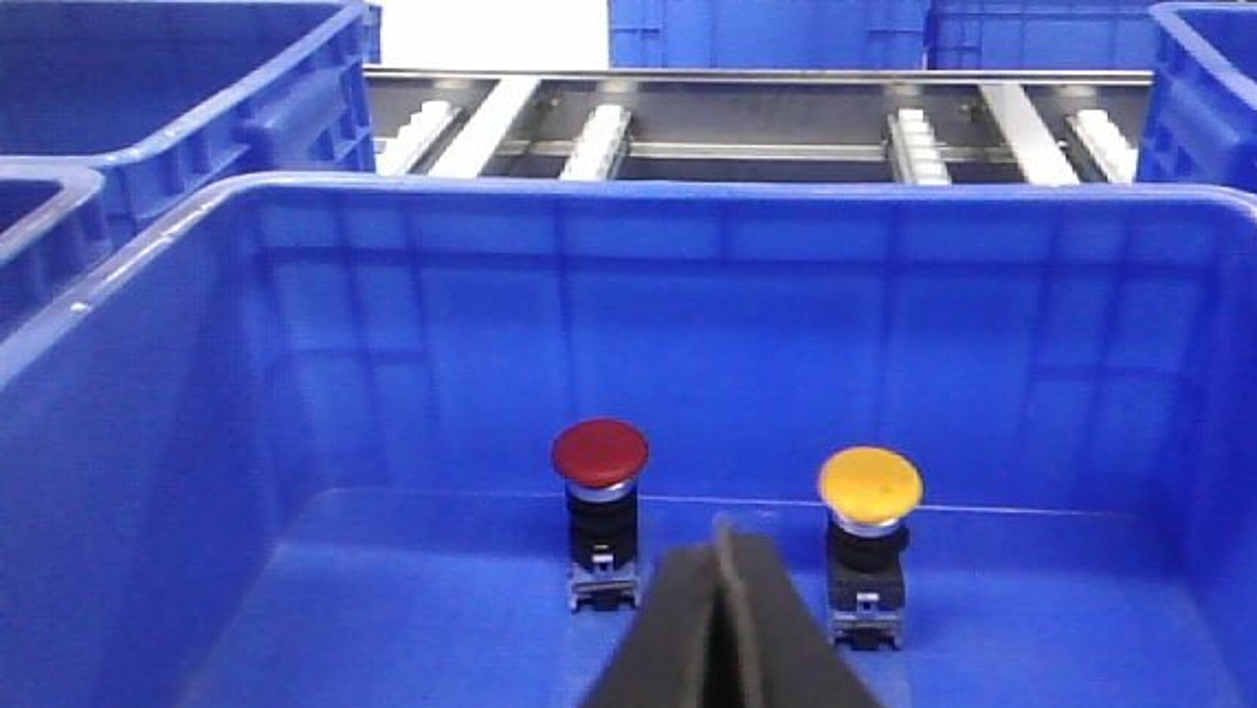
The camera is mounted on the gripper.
> How far into the scene is the red button at pixel (598, 451), counting from the camera?
16.9 inches.
> How wide should I open the fingers to get around the red button at pixel (598, 451)?
1.5 inches.
> Can you estimate how wide the yellow button at pixel (871, 484) actually is?
1.5 inches.
